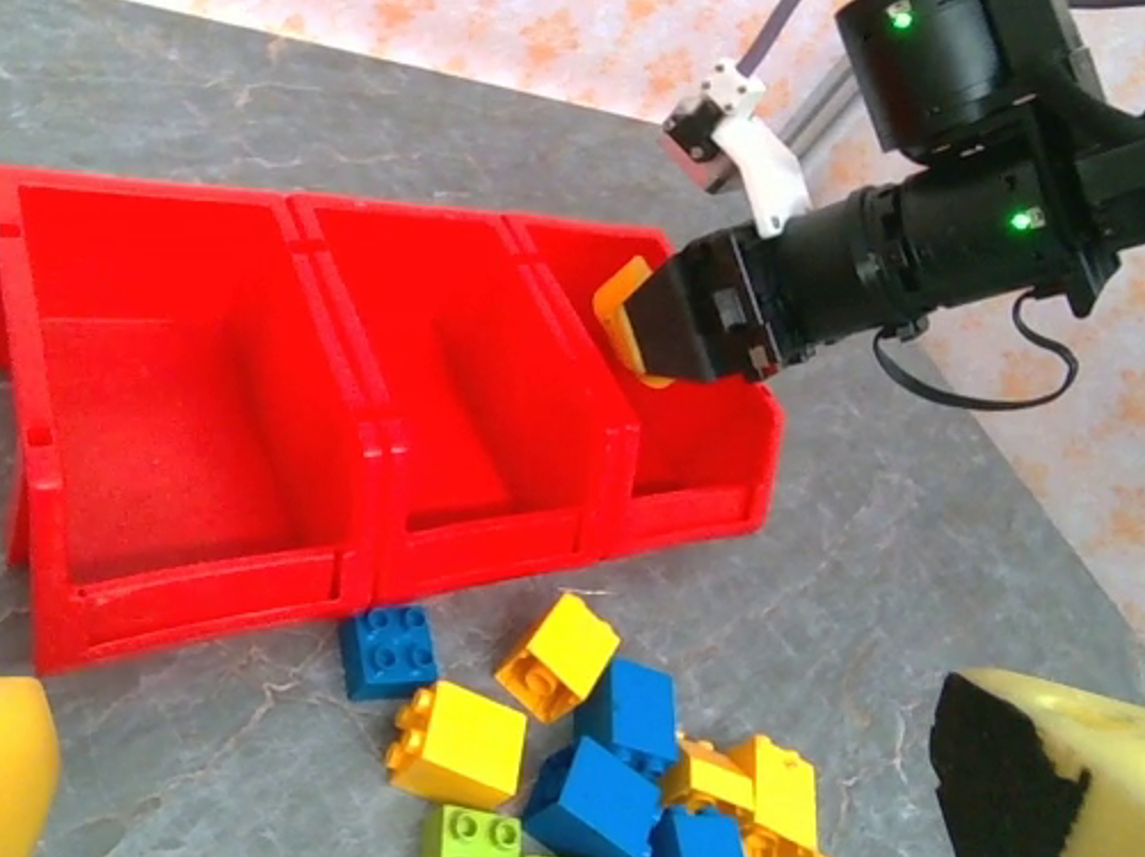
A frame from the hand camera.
**Picture a shutter sliding down over the image from the top. Which gets covered first: the small blue brick at column 387, row 652 or the studs-up green brick at column 474, row 846?**
The small blue brick

**Scanning this photo from bottom to top, which of the studs-up green brick at column 474, row 846 or the small blue brick at column 387, row 652 do you reach last?**
The small blue brick

**Would turning the camera to the right make the small blue brick at column 387, row 652 drift toward the edge of the frame?**
Yes

